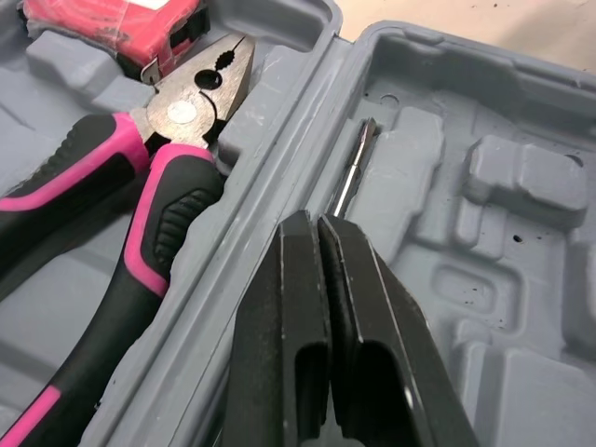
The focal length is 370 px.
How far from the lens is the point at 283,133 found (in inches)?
4.39

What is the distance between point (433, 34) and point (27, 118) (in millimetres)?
147

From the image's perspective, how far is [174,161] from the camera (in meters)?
0.102

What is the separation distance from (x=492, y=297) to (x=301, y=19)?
0.408 feet

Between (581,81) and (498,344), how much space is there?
93 millimetres

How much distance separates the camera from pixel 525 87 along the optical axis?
126 millimetres

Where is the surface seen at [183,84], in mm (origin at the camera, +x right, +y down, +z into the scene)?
(-37, -46, 118)

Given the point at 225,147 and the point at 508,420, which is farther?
the point at 225,147

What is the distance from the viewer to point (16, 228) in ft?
0.301

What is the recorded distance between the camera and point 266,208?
10.0 centimetres

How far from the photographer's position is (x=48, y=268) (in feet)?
0.338

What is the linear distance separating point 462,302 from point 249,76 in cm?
10.3

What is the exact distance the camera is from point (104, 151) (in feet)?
0.329

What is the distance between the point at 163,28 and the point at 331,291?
11.3cm

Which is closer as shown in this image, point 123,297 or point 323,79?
point 123,297

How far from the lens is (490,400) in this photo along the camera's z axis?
0.083 m

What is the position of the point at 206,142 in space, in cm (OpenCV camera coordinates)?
(-2.9, -2.6, 11.4)

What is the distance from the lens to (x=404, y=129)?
0.119m

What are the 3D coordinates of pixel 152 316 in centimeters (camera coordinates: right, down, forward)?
(-3.6, 2.3, 8.9)

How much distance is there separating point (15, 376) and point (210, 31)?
137 millimetres

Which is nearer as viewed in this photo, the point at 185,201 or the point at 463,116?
the point at 185,201
